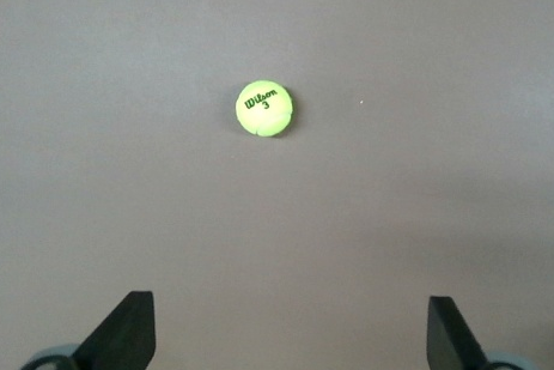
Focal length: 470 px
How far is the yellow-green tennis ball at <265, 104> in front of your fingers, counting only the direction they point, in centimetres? Around 39.3 centimetres to go.
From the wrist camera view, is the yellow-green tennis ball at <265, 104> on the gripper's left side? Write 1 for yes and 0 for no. 1
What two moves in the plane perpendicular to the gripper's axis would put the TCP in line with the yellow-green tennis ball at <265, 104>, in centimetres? It's 5.6 centimetres to the left and 7.7 centimetres up.
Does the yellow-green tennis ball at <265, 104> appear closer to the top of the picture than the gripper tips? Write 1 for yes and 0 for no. 1.
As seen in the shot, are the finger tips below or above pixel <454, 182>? The finger tips appear below pixel <454, 182> in the shot.
